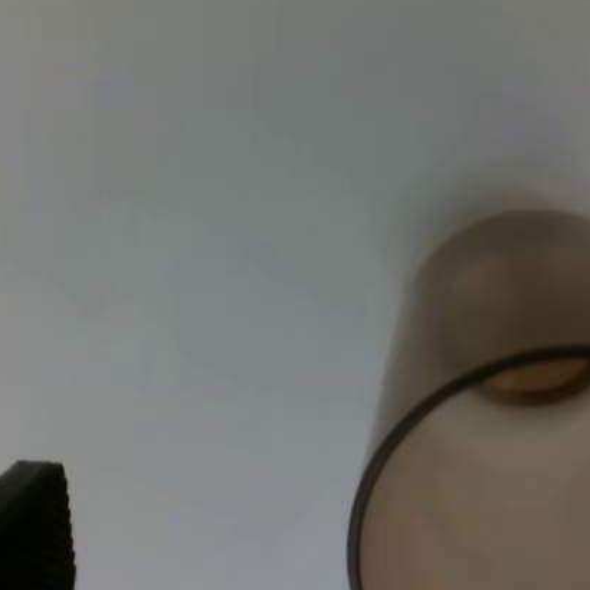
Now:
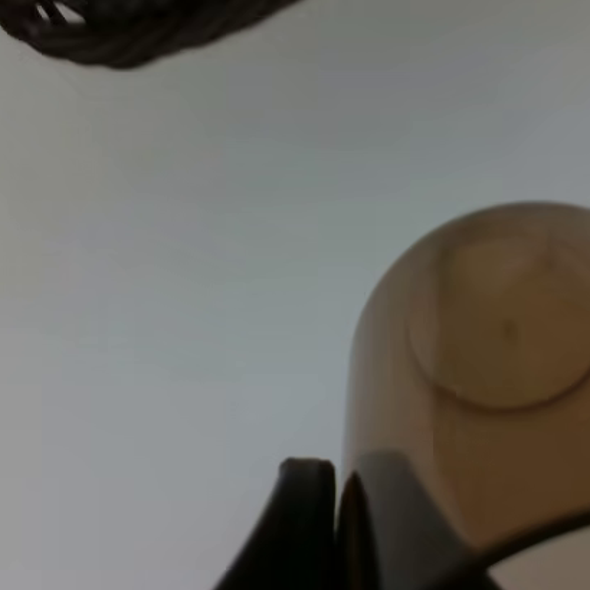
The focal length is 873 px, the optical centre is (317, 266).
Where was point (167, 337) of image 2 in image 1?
out of view
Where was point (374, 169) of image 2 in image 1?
out of view
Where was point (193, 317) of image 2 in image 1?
[3, 144]
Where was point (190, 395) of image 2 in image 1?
[23, 259]
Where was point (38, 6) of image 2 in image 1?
out of view
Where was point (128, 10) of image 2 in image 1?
out of view
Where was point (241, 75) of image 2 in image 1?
out of view
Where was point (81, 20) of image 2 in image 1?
out of view
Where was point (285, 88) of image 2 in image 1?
out of view
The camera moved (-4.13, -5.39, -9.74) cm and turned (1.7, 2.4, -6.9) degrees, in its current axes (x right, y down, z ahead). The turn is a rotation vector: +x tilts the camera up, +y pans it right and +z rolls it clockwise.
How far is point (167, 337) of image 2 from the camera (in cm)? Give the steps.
Same point in image 1: out of view, so can't triangulate
Depth ≈ 32.7 cm
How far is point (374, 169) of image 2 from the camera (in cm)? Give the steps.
Same point in image 1: out of view, so can't triangulate
Depth ≈ 29.8 cm
